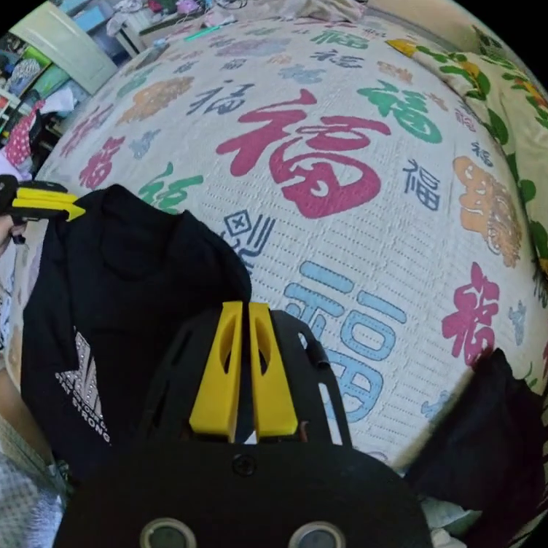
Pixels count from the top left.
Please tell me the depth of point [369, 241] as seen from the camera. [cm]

Point [369, 241] sits 21.5 centimeters from the camera.

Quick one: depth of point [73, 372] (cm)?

The distance from the camera to point [73, 372] is 21.0 centimeters.

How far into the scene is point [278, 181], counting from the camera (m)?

The camera is separated from point [278, 181] by 0.234 meters.

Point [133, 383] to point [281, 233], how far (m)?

From point [133, 383] to point [281, 233] it is 0.262 meters.

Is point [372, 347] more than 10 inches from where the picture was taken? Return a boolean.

False

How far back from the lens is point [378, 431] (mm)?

The distance between the lens and point [378, 431] is 174 millimeters.

